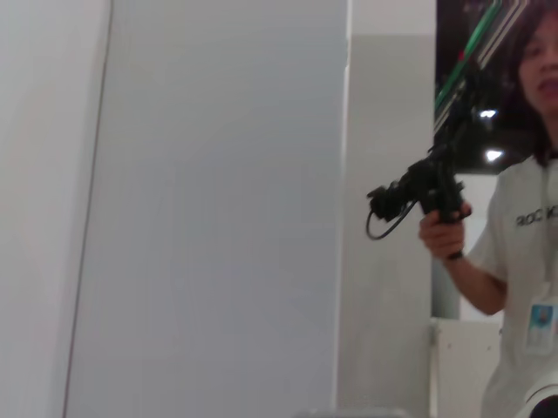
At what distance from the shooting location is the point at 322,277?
772mm

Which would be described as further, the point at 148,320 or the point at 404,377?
the point at 404,377

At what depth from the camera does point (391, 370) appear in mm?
1783

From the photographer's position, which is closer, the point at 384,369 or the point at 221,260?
the point at 221,260

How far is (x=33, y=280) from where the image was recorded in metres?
0.682

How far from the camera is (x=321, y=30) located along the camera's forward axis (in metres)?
0.830

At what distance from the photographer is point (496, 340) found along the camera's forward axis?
5.630ft

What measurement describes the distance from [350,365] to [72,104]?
1343 mm

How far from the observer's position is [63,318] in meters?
0.765

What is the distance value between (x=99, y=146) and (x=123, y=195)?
0.089 metres

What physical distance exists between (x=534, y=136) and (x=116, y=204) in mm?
822

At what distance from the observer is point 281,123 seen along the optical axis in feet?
2.671

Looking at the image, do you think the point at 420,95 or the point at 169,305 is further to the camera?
the point at 420,95

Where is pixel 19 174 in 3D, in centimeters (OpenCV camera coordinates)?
(-30.3, -4.5, 64.0)

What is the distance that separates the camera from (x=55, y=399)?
2.474 ft

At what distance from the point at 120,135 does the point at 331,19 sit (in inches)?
14.79

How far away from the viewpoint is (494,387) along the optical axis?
1.069 meters

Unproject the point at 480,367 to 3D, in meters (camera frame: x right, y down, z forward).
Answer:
(0.653, 0.493, 1.690)

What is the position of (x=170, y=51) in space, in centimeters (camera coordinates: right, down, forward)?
(-16.4, -25.6, 85.1)

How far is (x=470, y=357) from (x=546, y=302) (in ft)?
2.605

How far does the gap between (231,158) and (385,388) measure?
125.0cm
